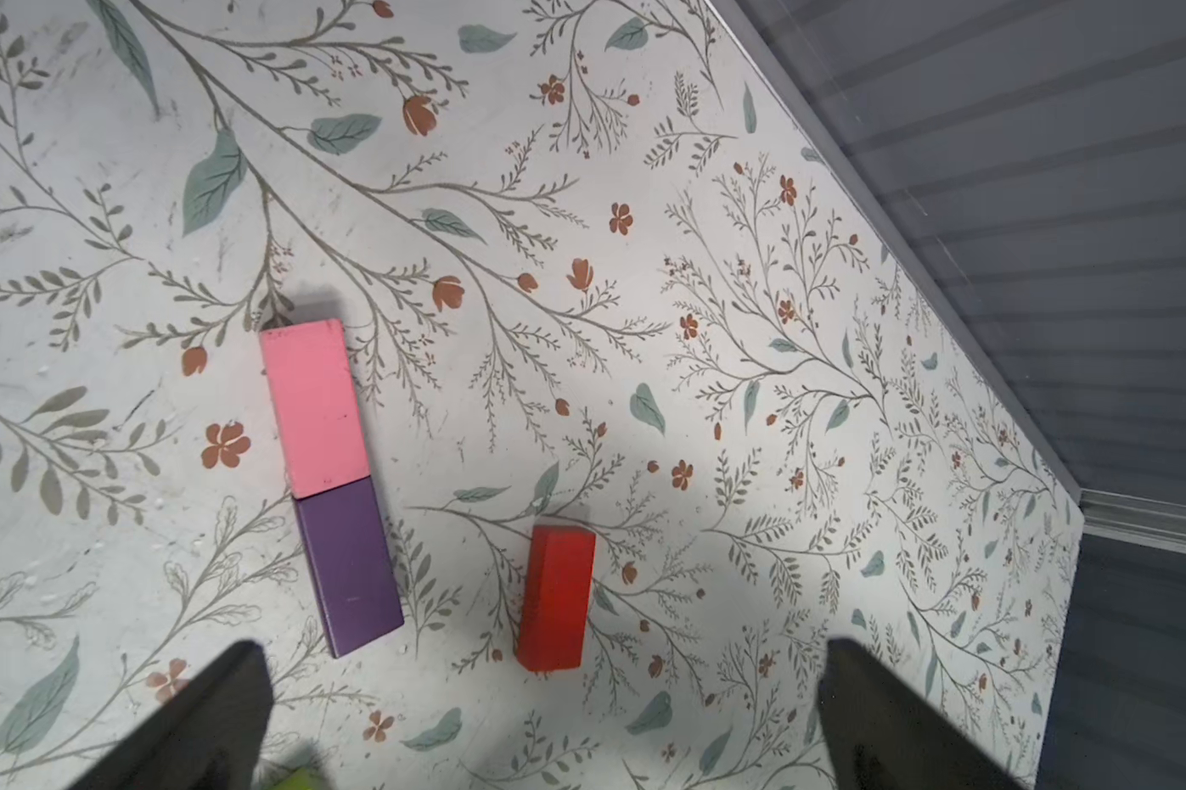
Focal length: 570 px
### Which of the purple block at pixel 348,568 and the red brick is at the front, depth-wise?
the purple block

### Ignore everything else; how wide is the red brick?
0.033 m

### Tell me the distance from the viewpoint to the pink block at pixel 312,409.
0.214 m

